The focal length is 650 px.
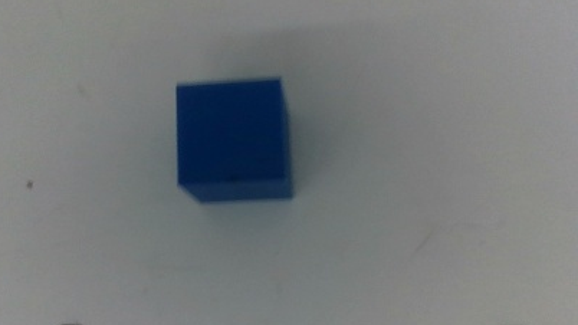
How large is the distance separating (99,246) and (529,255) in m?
0.220

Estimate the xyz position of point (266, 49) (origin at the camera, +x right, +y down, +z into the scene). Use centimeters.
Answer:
(-1.3, -6.3, 36.6)

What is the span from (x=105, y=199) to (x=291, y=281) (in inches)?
4.36

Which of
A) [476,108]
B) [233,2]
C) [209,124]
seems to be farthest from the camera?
[233,2]

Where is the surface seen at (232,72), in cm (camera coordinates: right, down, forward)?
(-3.2, -5.0, 36.4)

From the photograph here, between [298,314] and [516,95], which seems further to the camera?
[516,95]

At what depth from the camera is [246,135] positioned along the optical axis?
300 mm

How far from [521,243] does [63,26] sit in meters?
0.278

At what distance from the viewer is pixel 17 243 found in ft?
1.133

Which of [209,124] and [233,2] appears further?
[233,2]

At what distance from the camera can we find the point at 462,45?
0.359 metres

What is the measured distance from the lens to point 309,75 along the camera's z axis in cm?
36.0

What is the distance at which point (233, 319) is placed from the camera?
1.075 ft

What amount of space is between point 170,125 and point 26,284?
0.116m

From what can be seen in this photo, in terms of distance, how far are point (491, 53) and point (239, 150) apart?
0.494 ft

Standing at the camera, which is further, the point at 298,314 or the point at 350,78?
the point at 350,78

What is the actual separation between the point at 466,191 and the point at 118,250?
0.604ft

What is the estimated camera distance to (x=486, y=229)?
33.1 cm

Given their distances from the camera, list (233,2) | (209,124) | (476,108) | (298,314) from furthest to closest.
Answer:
1. (233,2)
2. (476,108)
3. (298,314)
4. (209,124)

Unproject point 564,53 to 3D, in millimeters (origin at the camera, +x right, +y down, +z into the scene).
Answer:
(142, -56, 353)

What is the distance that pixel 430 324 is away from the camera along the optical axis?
32.1 centimetres

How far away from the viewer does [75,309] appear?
13.14 inches

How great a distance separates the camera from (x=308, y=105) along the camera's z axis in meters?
0.355
